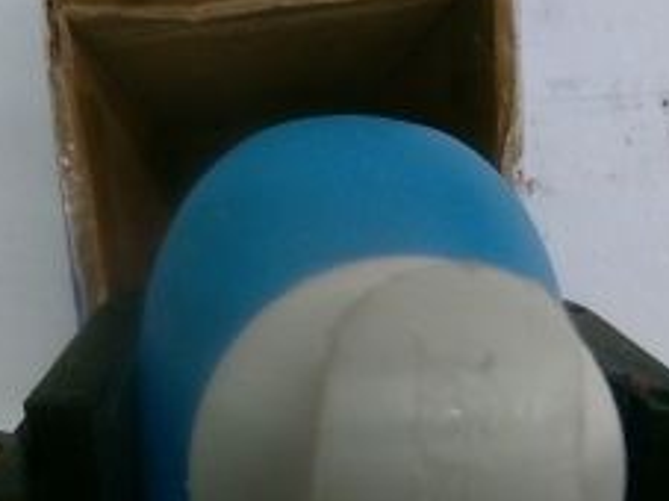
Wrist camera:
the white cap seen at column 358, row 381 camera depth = 2 in.
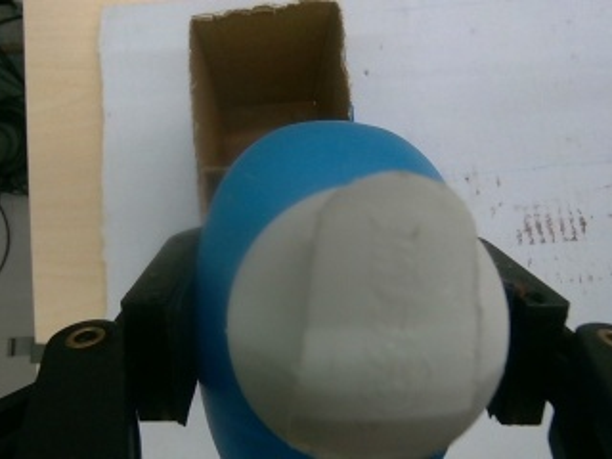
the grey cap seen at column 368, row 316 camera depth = 2 in.
